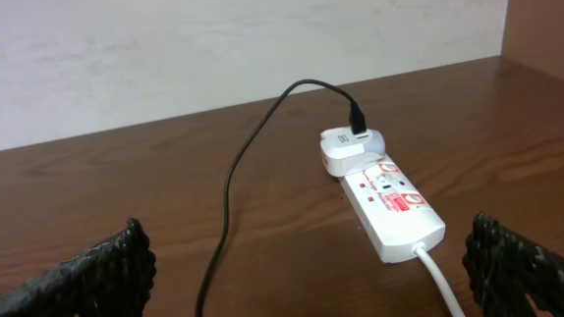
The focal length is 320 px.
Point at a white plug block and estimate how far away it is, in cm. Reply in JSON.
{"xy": [403, 225], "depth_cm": 28.1}
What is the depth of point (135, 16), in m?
0.510
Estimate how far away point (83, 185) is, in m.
0.446
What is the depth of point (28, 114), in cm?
54.8
